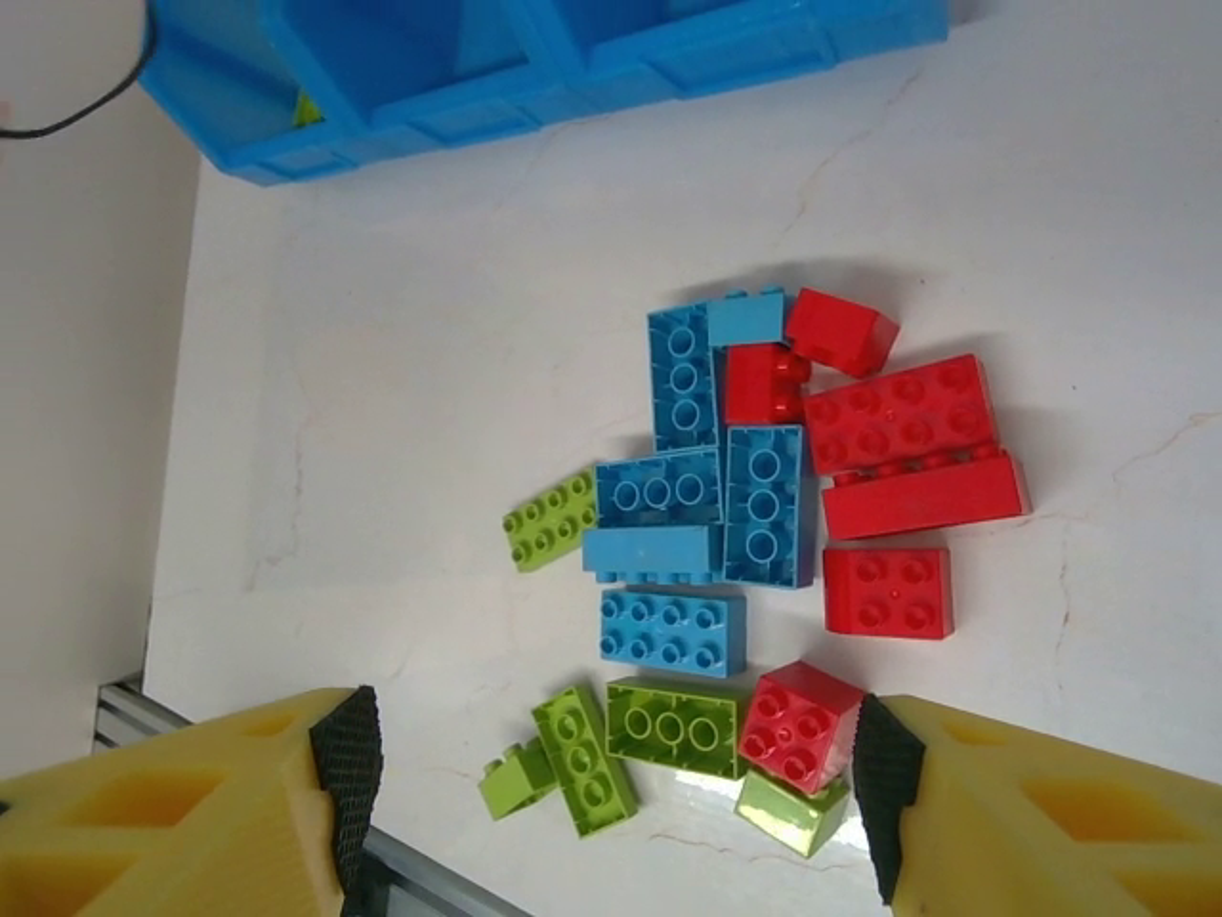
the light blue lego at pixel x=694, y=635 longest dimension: 6.5cm
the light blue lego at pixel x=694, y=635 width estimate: 3.2cm
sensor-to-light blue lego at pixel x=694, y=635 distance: 31.5cm
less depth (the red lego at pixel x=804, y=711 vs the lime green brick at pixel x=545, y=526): the red lego
